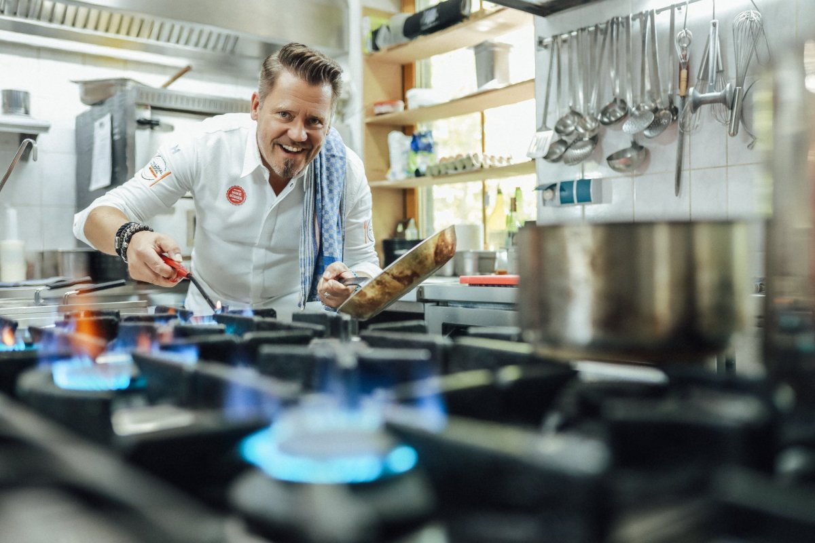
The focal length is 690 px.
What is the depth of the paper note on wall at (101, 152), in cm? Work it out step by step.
Opposite edges: (106, 114), (100, 189)
Physical span ≈ 33.3 cm
Apparent span = √((106 − 100)² + (189 − 114)²) = 75 px
Distance from the camera = focal length × physical span / apparent span = 690 × 33.3 / 75 = 306.4 cm
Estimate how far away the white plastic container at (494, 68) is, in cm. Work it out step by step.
Opposite edges: (491, 41), (491, 88)
Physical span ≈ 20.0 cm
Apparent span = 88 − 41 = 47 px
Distance from the camera = focal length × physical span / apparent span = 690 × 20.0 / 47 = 293.6 cm
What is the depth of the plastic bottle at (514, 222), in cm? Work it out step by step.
Opposite edges: (513, 196), (512, 246)
Physical span ≈ 21.1 cm
Apparent span = √((513 − 512)² + (246 − 196)²) = 50 px
Distance from the camera = focal length × physical span / apparent span = 690 × 21.1 / 50 = 291.2 cm
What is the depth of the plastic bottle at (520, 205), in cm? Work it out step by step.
Opposite edges: (517, 186), (522, 225)
Physical span ≈ 17.0 cm
Apparent span = √((522 − 517)² + (225 − 186)²) = 39 px
Distance from the camera = focal length × physical span / apparent span = 690 × 17.0 / 39 = 300.8 cm
